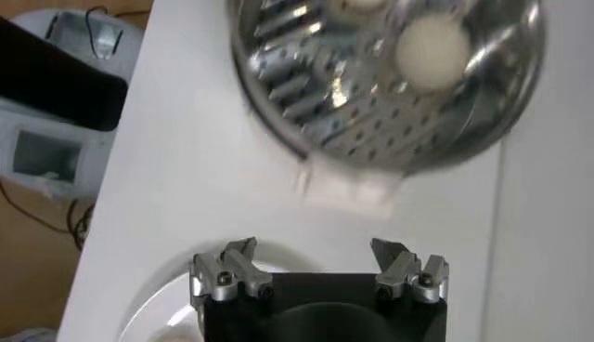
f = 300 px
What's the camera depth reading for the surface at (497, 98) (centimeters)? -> Roughly 28.8 centimeters from the viewpoint.
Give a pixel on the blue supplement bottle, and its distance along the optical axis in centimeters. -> I can't see the blue supplement bottle here.
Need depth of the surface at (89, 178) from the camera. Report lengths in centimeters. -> Around 86.4 centimeters.
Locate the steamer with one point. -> (306, 102)
